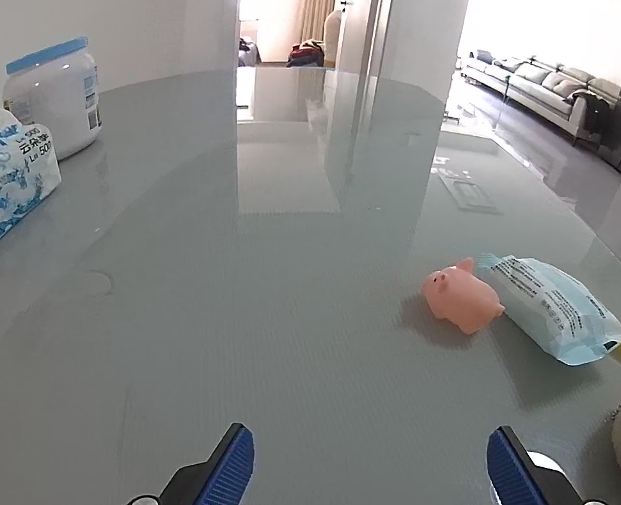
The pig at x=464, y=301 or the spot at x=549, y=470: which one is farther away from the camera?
the pig at x=464, y=301

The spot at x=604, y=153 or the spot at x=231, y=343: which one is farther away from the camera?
the spot at x=604, y=153

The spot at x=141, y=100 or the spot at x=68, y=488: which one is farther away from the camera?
the spot at x=141, y=100

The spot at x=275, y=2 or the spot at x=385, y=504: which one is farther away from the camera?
the spot at x=275, y=2

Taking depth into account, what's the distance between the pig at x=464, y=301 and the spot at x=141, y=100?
approx. 728 mm

